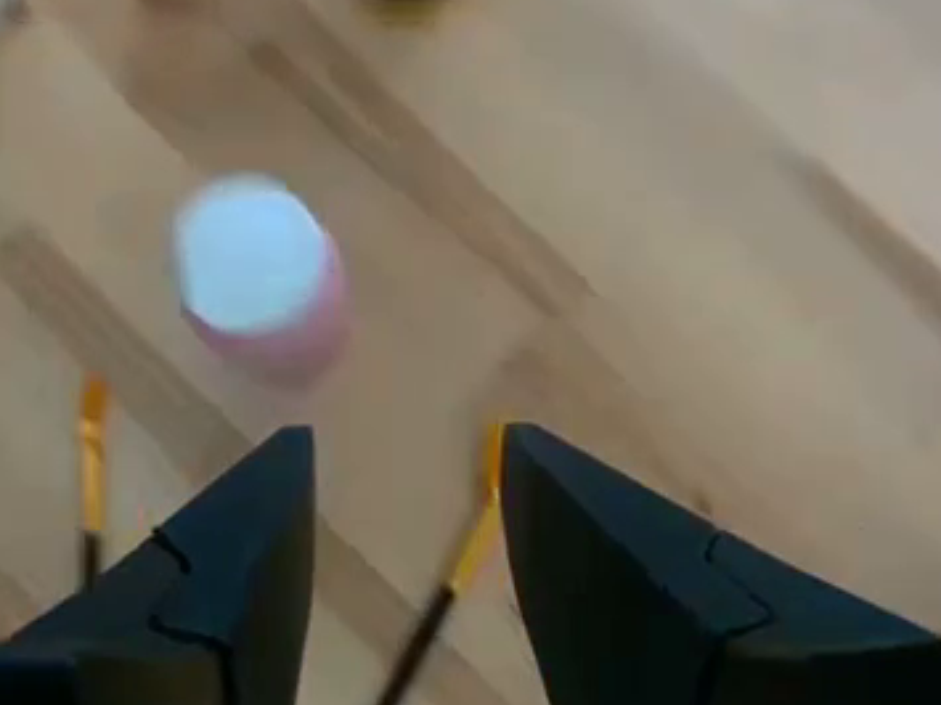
How should the TCP move vertically in its camera image, up or down, to point straight at the pink bottle near (x=258, y=271)? -> Up
How far to the left or right of where the gripper is pointing is the pink bottle near (x=258, y=271)? -> Left by 2.5 cm
How much further along its pointing direction must the tool tip go to reach the level of the pink bottle near (x=258, y=271)? -> 4.5 cm
